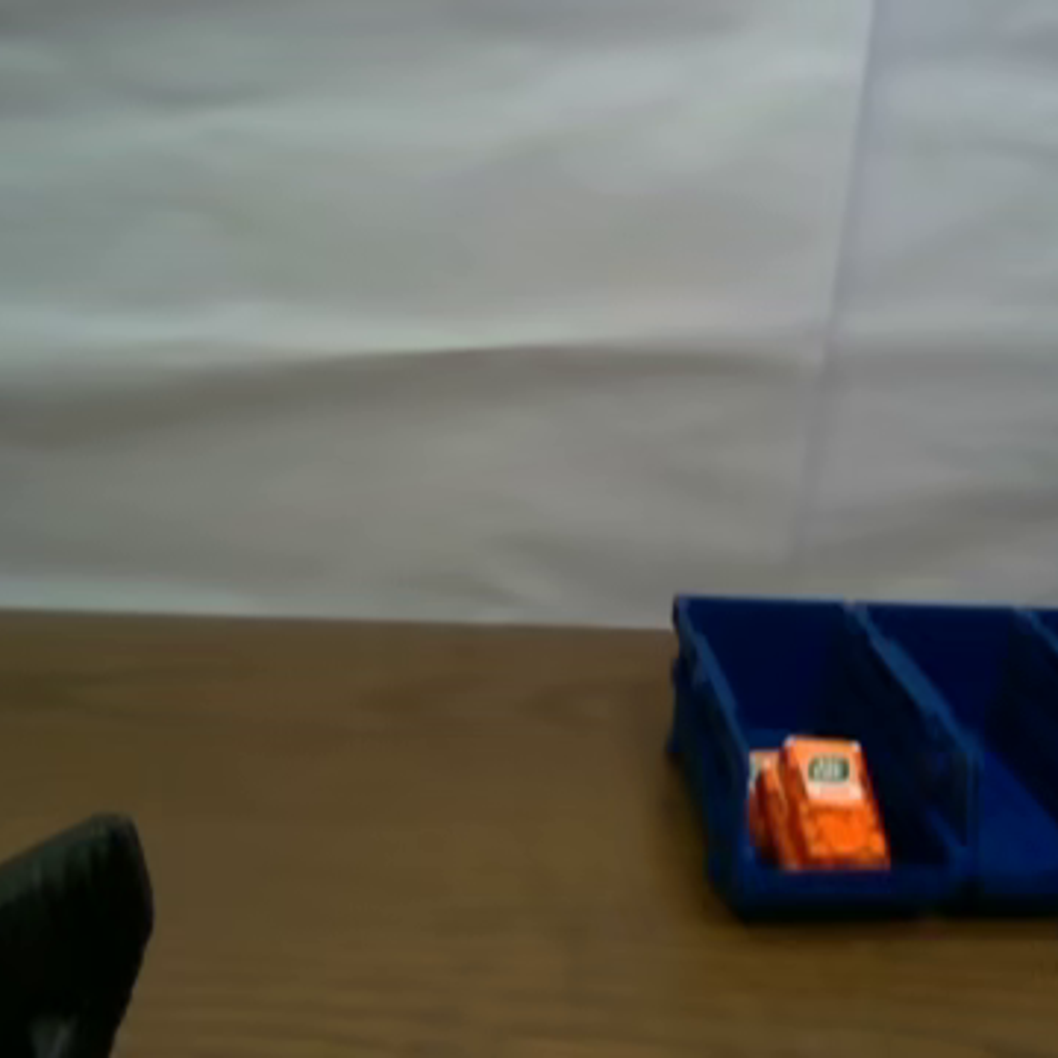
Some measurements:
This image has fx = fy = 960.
**Width of the small orange plastic candy box at pixel (833, 821) greater than 2 centimetres? (Y/N)**
Y

**I'm curious how long the small orange plastic candy box at pixel (833, 821) is. Round it.**
6 centimetres

**Need the closer of the small orange plastic candy box at pixel (833, 821) and the blue tray at pixel (1050, 721) to the camera.**
the small orange plastic candy box

